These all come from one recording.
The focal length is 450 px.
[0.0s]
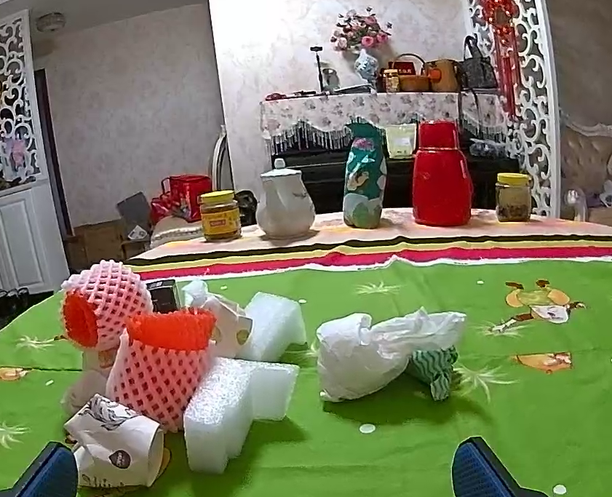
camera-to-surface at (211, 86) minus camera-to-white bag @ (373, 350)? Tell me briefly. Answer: 3.20 metres, approximately.
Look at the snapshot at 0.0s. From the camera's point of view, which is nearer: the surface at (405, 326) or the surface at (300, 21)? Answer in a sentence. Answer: The surface at (405, 326) is closer to the camera.
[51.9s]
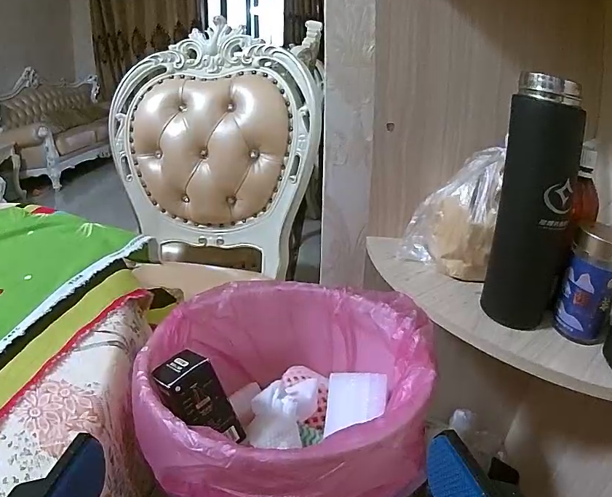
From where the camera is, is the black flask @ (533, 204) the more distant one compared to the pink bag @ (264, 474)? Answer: Yes.
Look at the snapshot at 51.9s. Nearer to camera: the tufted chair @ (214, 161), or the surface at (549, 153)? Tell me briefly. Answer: The surface at (549, 153), I think.
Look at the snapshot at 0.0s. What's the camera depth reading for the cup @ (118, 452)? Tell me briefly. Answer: Around 0.24 metres.
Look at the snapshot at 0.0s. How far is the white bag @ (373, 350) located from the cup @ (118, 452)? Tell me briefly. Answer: 0.19 metres
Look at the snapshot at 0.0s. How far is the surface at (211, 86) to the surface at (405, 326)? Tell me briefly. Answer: Around 3.59 metres, point to point.
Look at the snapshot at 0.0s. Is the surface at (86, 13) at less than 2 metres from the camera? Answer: No.
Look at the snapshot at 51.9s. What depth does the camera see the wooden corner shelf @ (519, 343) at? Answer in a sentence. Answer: It's about 0.34 metres away.
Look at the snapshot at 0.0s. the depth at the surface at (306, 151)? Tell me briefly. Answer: Close to 2.51 metres.
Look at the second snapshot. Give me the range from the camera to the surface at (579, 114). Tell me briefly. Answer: 0.28 metres.
